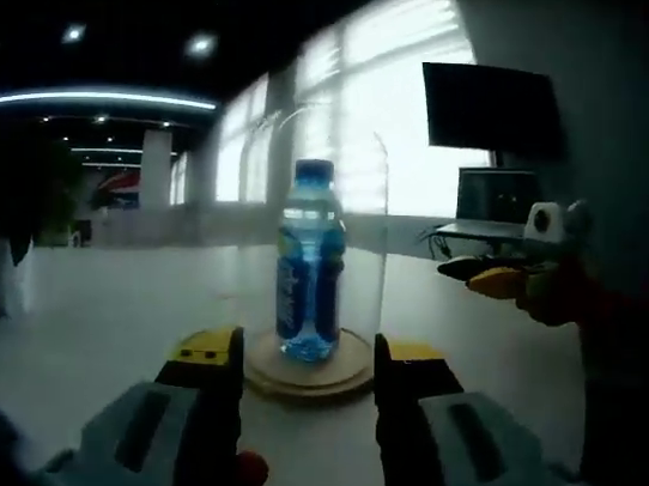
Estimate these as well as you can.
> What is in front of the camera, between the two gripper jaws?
A clear dome on a round base
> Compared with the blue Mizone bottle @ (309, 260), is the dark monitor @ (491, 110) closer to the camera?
Nope
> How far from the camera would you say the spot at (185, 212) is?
1014 mm
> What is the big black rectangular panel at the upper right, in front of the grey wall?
It is a monitor with a dark screen.
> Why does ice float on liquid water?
Ice is less dense than liquid water because water expands when it freezes.
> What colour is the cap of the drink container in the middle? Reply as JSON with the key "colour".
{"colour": "blue"}
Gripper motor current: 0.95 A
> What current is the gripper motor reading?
0.95 A
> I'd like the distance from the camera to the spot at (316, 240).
237 mm
